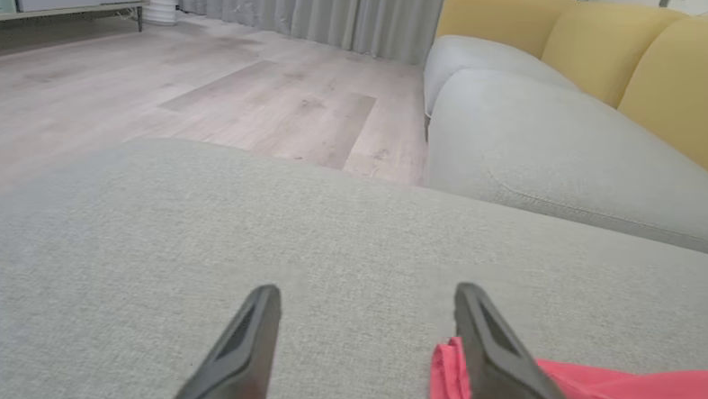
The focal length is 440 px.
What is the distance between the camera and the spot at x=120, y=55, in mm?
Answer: Around 2213 mm.
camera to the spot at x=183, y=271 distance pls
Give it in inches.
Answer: Looks like 10.7 in.
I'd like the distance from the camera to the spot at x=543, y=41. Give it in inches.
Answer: Depth: 104.3 in.
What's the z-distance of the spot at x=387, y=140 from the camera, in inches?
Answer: Roughly 71.8 in from the viewpoint.
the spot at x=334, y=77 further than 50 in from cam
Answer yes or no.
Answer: Yes
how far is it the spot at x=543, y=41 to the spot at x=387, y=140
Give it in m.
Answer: About 1.442 m apart.
